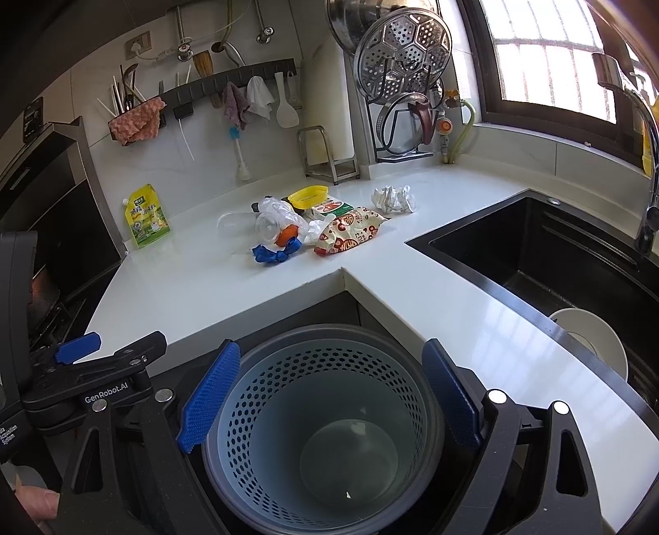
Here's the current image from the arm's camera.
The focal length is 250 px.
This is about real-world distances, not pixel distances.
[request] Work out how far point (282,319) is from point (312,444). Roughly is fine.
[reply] 29 centimetres
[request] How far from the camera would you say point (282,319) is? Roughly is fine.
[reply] 32 centimetres
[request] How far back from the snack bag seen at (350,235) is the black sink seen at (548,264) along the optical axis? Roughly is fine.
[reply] 8 centimetres
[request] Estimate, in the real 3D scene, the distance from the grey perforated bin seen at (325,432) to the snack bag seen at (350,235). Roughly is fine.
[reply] 37 centimetres
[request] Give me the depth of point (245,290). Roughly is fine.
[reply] 32 centimetres
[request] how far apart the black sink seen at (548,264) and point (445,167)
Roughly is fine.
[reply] 42 centimetres
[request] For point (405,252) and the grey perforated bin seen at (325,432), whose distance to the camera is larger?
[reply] the grey perforated bin seen at (325,432)
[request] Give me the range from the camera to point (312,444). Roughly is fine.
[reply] 42 centimetres
